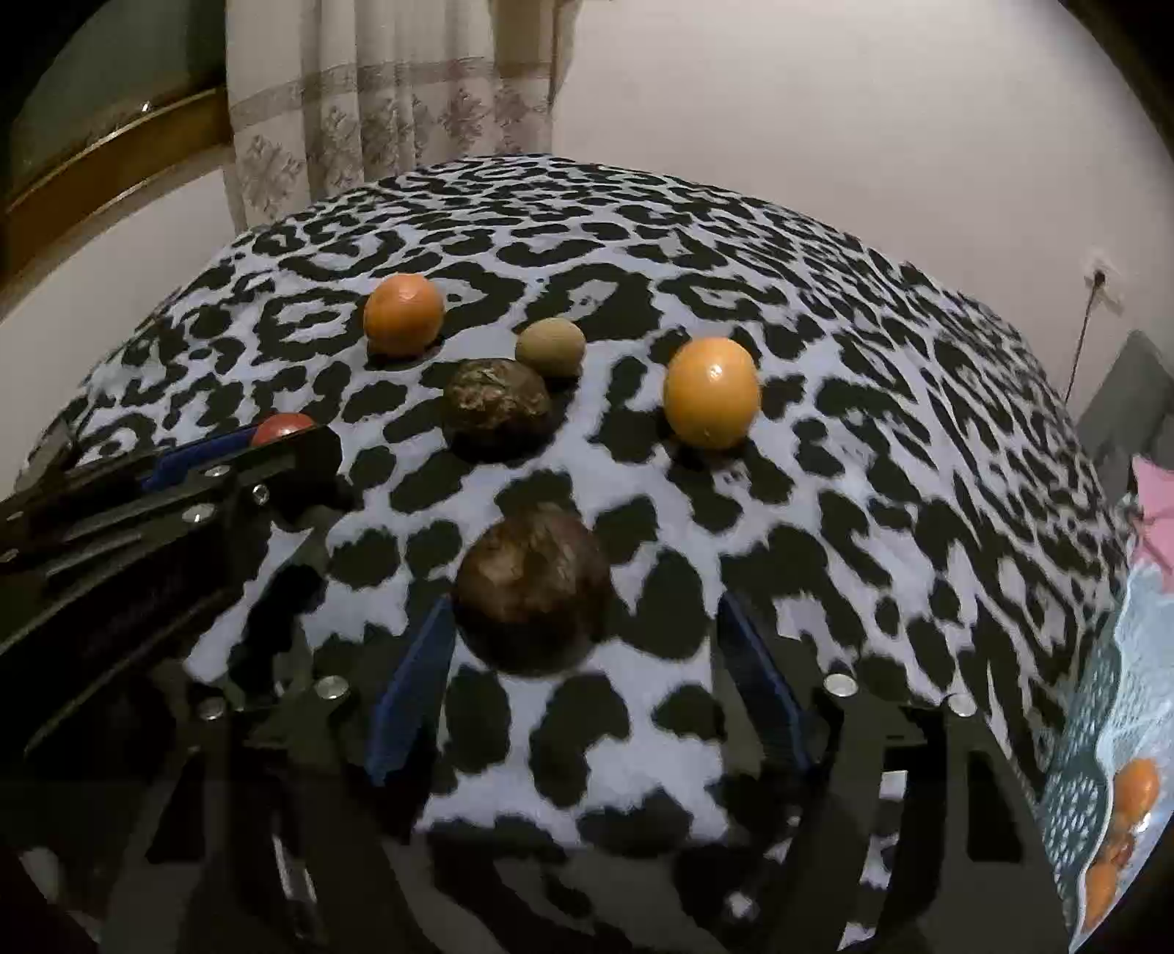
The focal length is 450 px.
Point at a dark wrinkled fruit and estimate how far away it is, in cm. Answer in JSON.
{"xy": [536, 581], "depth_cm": 10.5}
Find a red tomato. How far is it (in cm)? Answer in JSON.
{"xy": [279, 425], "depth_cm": 12.0}
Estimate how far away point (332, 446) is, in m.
0.124
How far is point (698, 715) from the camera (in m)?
0.107
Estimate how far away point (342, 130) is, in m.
0.446
